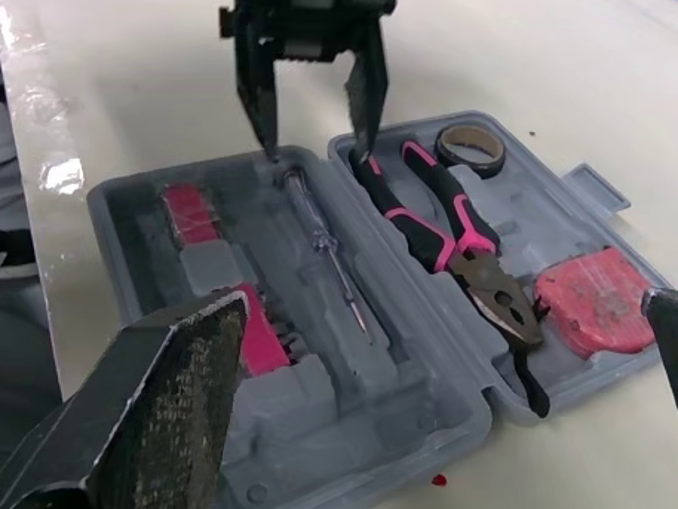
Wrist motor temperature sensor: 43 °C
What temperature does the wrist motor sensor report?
43 °C
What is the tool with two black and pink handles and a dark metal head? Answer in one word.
Pliers
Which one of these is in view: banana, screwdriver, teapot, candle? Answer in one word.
Screwdriver
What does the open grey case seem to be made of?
Molded plastic
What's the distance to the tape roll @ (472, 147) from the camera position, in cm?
Roughly 35.6 centimetres.
